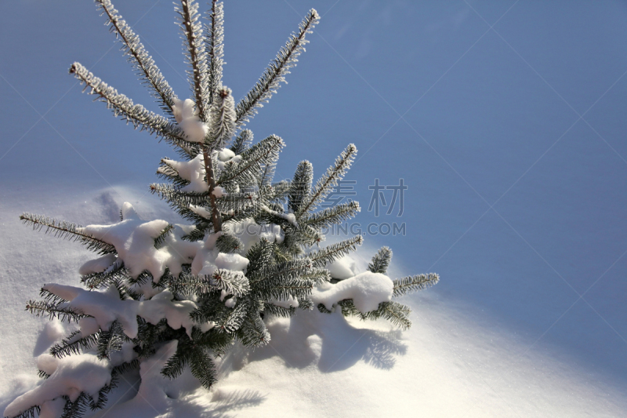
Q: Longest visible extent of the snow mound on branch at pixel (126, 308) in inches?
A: 7.6 inches.
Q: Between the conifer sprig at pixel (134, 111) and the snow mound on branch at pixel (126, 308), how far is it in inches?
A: 9.9 inches.
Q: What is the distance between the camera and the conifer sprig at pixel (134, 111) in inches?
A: 20.5 inches.
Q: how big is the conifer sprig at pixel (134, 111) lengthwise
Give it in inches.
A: 6.9 inches.
